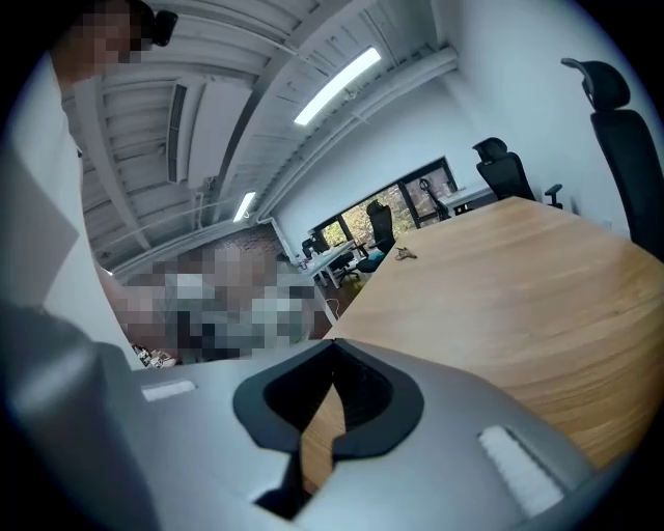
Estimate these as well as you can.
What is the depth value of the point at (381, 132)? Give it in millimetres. About 2254 mm.
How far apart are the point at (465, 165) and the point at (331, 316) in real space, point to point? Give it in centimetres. About 299.2 cm.
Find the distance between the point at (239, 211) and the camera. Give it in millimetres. About 2913 mm.
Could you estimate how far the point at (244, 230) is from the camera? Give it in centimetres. About 417.9 cm.
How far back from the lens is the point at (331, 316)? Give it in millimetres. About 1690 mm.
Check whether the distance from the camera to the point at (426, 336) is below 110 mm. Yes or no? No.
